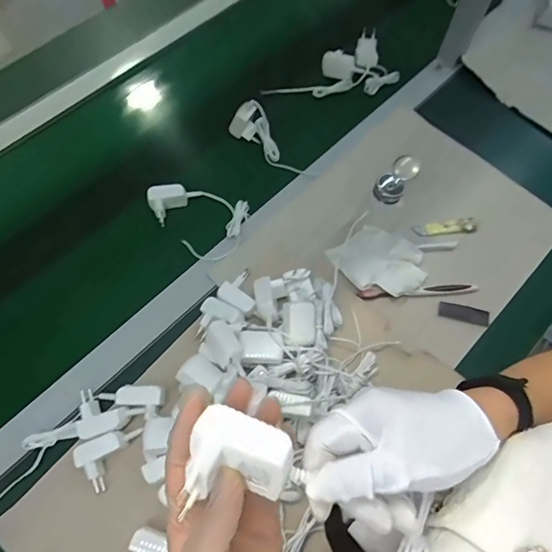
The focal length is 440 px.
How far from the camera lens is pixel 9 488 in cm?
53.5

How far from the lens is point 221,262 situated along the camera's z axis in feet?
2.213

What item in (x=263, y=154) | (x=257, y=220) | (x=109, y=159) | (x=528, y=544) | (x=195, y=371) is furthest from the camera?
(x=109, y=159)

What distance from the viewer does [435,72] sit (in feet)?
2.771

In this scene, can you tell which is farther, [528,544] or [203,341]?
[203,341]

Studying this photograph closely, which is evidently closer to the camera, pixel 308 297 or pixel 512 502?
pixel 512 502

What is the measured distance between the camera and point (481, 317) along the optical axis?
2.151ft

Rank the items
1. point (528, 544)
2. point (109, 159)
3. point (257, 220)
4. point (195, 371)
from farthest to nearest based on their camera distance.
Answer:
point (109, 159)
point (257, 220)
point (195, 371)
point (528, 544)

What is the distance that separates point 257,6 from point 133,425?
39.83 inches

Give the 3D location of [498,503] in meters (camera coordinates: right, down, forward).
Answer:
(0.131, 0.134, 0.257)

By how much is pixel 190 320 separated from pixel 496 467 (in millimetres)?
428

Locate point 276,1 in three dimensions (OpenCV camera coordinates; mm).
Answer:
(1, -661, 1050)

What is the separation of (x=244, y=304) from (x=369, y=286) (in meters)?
0.190

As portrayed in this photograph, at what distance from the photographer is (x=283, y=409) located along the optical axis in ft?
1.722

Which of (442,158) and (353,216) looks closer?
(353,216)

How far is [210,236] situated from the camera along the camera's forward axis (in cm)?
69.2

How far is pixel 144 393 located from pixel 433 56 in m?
0.783

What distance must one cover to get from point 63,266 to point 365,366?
0.467m

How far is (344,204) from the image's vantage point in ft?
2.445

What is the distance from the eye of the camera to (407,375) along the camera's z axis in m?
0.611

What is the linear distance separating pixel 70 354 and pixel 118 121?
0.473 metres

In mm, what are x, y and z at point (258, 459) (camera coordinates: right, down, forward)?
(-10, 103, 244)

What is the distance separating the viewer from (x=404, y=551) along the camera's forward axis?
0.281 metres
